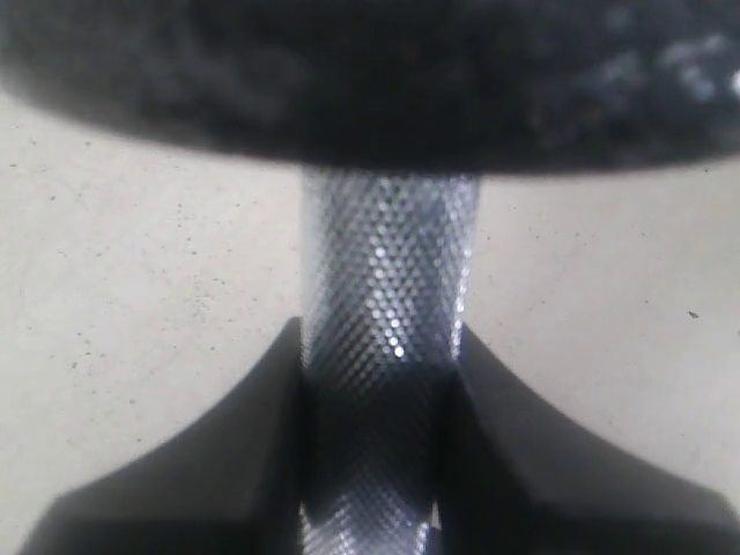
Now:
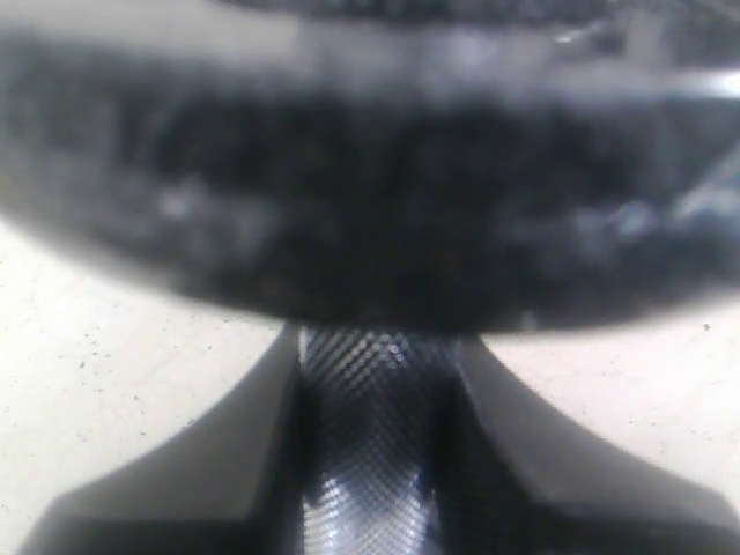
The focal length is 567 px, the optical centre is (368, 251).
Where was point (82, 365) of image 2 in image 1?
[74, 366]
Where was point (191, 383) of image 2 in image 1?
[191, 386]
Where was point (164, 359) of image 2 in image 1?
[163, 360]
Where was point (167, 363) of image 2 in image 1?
[165, 365]
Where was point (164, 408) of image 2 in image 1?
[162, 413]
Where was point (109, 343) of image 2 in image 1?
[103, 343]
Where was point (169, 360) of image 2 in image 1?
[168, 361]
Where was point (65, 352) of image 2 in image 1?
[56, 351]
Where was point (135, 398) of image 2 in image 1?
[131, 401]
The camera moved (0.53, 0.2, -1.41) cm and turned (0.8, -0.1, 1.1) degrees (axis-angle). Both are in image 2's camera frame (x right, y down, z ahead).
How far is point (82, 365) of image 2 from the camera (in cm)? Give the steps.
Match in image 1: (74, 366)
Lens distortion: small
Without the rotation = (74, 366) rotated by (-0.8, 0.1, -1.1) degrees = (77, 380)
Shift in y = 380 - 365 = 15 px
Pixels from centre = 380 - 251 = 129 px
Depth = (focal length * move down - pixels from centre * move ahead) / shift = (567 * 0.2 - 129 * (-1.41)) / 15 = (113.4 - (-181.89)) / 15 = 295.29 / 15 = 19.7 cm
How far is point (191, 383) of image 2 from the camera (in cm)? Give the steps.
Match in image 1: (191, 386)
Lens distortion: small
Without the rotation = (191, 386) rotated by (-0.8, 0.1, -1.1) degrees = (194, 398)
Shift in y = 398 - 383 = 15 px
Pixels from centre = 398 - 251 = 147 px
Depth = (focal length * move down - pixels from centre * move ahead) / shift = (567 * 0.2 - 147 * (-1.41)) / 15 = (113.4 - (-207.27)) / 15 = 320.67 / 15 = 21.4 cm
